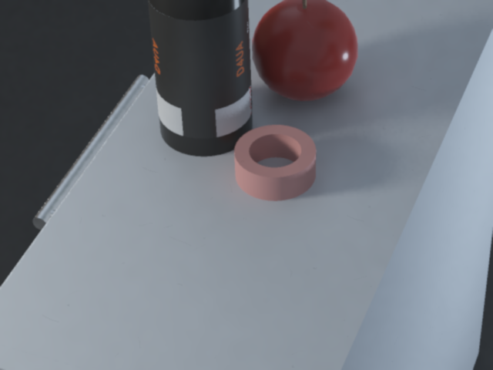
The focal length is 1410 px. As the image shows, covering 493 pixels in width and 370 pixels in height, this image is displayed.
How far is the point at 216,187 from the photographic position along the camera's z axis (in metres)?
0.865

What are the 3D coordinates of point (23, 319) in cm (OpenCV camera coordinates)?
(-12.5, 7.5, 78.7)

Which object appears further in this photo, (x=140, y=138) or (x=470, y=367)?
(x=470, y=367)

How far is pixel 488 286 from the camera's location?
1399mm

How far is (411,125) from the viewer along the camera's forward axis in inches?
35.62

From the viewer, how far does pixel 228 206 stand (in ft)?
2.796

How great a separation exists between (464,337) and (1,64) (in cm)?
74.5

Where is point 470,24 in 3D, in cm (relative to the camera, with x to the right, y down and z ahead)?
(15.7, -11.3, 98.7)

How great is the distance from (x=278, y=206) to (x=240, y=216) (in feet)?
0.080

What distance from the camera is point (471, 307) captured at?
121.2 centimetres

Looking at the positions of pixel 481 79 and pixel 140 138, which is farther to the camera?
pixel 481 79

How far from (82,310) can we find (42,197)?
2.436 ft

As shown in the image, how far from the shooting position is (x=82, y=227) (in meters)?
0.842

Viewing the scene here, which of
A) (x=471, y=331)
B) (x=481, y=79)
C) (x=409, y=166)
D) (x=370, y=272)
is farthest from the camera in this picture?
(x=471, y=331)

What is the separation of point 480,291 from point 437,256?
11.19 inches

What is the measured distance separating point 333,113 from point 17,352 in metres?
0.272

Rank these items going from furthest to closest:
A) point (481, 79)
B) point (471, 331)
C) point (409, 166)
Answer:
point (471, 331) > point (481, 79) > point (409, 166)

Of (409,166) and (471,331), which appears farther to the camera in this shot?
(471,331)

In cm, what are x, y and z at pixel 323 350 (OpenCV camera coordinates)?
(4.2, 9.0, 76.3)

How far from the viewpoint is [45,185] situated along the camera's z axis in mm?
1535

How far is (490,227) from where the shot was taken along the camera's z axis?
1.209 metres

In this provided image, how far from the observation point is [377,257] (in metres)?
0.815

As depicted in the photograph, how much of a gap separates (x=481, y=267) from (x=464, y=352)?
0.079m
